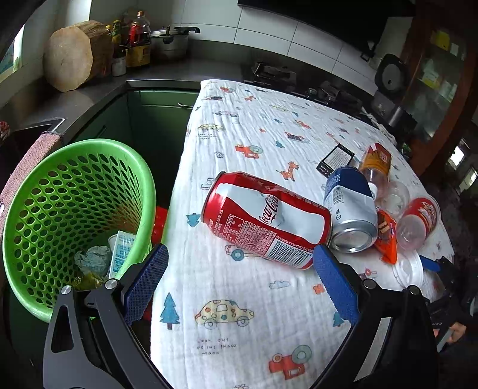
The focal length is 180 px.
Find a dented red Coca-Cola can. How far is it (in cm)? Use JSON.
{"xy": [266, 220], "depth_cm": 14.2}
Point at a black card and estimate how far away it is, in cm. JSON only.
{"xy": [335, 159], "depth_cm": 30.4}
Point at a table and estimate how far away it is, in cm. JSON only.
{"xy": [254, 314], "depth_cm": 14.1}
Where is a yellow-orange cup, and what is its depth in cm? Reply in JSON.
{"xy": [376, 160], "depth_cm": 26.3}
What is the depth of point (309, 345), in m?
0.124
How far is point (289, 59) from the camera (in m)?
0.881
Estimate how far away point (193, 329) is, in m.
0.121
